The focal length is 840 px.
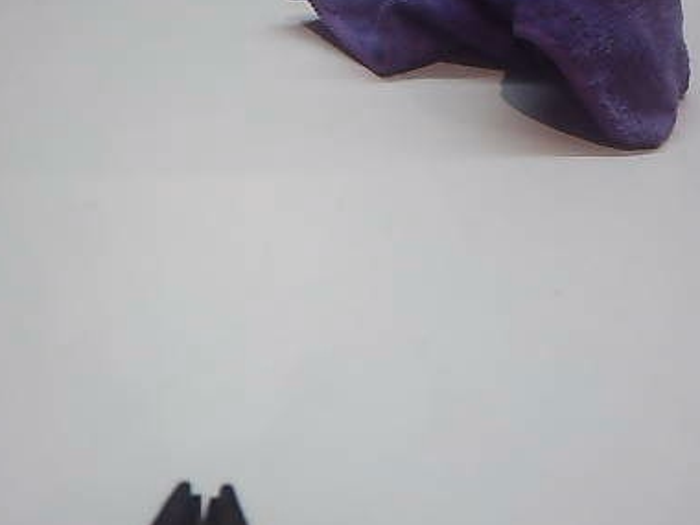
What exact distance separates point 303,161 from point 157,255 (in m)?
0.08

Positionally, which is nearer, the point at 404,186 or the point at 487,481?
the point at 487,481

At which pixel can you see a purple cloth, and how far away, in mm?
[533, 4], 359 mm

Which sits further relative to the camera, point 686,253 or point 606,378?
point 686,253

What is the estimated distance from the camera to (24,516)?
220 mm

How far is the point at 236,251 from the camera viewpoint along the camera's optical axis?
0.989 feet

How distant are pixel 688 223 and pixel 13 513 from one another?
0.26m

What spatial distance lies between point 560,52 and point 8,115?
23.8cm

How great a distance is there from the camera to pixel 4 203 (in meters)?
0.31

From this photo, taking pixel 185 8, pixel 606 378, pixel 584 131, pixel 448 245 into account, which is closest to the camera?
pixel 606 378

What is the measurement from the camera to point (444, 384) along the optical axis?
26.6cm

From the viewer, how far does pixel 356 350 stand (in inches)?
10.70

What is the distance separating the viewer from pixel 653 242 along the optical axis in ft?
1.06

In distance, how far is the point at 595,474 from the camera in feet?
0.81

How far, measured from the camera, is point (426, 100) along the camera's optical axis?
0.39 metres

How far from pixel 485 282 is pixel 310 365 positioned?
0.07 metres

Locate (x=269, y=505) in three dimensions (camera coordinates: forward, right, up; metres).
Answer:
(0.230, -0.022, -0.065)

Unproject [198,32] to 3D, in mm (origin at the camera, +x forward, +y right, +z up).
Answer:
(421, -78, 119)
